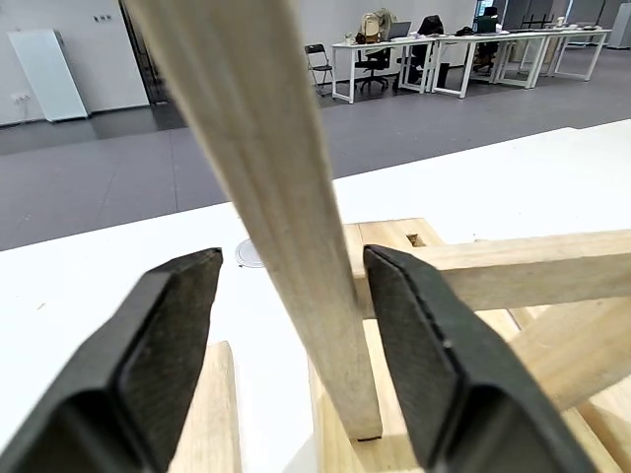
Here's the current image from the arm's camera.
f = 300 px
Q: The point at (194,235) closer than the point at (472,345)? (Y/N)
A: N
Q: Checking: how far is the point at (495,225) from my camera right now?
A: around 13.5 inches
Q: Depth-wise, the point at (176,289) or the point at (367,205): which comes first?
A: the point at (176,289)
Q: What is the distance between the camera and the point at (409,207)?
A: around 15.4 inches
Q: Find the depth of the point at (182,310).
A: around 2.9 inches
Q: The point at (367,205) to the point at (495,225), how far?
A: around 6.0 inches
Q: How far off is the point at (176,289) from the point at (182,310)?
A: around 0.2 inches
